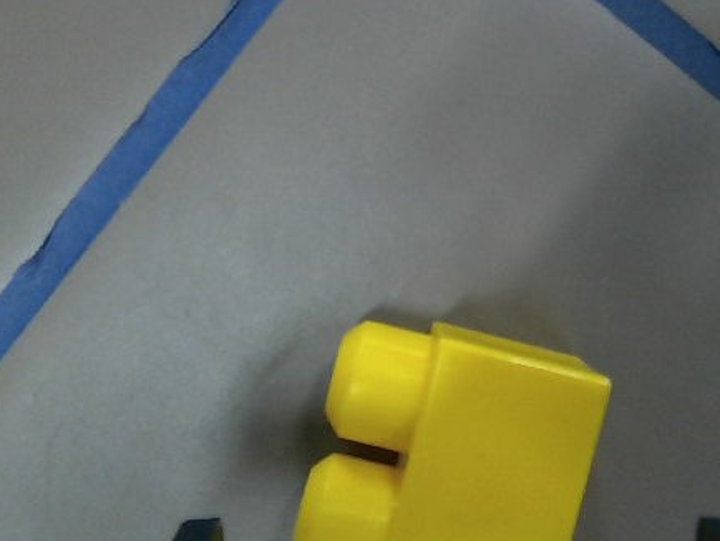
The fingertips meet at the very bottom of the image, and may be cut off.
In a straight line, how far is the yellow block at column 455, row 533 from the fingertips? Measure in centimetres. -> 0.2 cm
